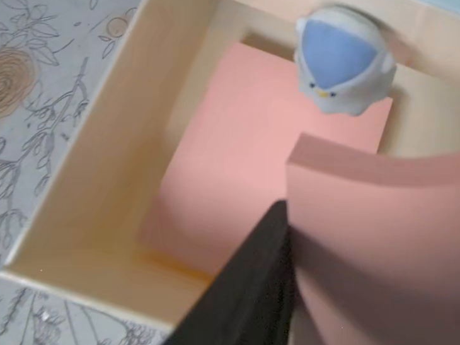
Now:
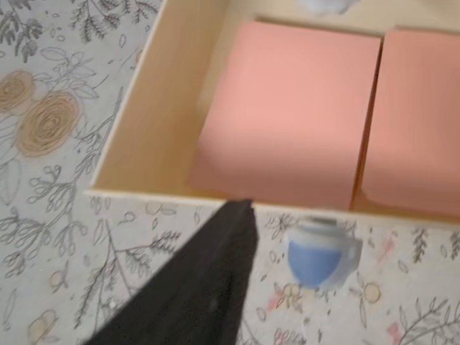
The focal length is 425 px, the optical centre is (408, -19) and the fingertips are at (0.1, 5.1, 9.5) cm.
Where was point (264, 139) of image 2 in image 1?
[235, 201]
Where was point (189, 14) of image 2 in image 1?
[166, 24]
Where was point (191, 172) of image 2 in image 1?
[145, 223]
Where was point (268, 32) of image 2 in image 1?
[255, 60]
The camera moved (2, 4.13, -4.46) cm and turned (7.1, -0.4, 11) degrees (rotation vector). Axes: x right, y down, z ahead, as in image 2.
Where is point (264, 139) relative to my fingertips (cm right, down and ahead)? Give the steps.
Match in image 1: (235, 201)
Lens distortion: small
Corrected for the turn = (235, 201) rotated by (-7.1, 0.4, -11) degrees = (278, 304)
Shift in y = 304 - 139 = 165 px
Pixels from centre = 304 - (-19) = 323 px
Depth = (focal length × move down - pixels from centre × move ahead) / shift = (425 × 4.13 - 323 × (-4.46)) / 165 = (1755.25 - (-1440.58)) / 165 = 3195.83 / 165 = 19.4 cm
Right of the camera ≈ -6.6 cm
Down from the camera ≈ 6.8 cm
Offset = (right, down, depth) - fingertips = (-6.6, 6.8, 19.4) - (0.1, 5.1, 9.5) = (-6.7, 1.7, 9.9) cm
Between the fingers? no
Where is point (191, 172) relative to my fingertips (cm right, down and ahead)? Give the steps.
Match in image 1: (145, 223)
Lens distortion: small
Corrected for the turn = (145, 223) rotated by (-7.1, 0.4, -11) degrees = (186, 349)
Shift in y = 349 - 172 = 177 px
Pixels from centre = 349 - (-19) = 368 px
Depth = (focal length × move down - pixels from centre × move ahead) / shift = (425 × 4.13 - 368 × (-4.46)) / 177 = (1755.25 - (-1641.28)) / 177 = 3396.53 / 177 = 19.2 cm
Right of the camera ≈ -9.9 cm
Down from the camera ≈ 8.1 cm
Offset = (right, down, depth) - fingertips = (-9.9, 8.1, 19.2) - (0.1, 5.1, 9.5) = (-10.0, 3.0, 9.7) cm
Between the fingers? no
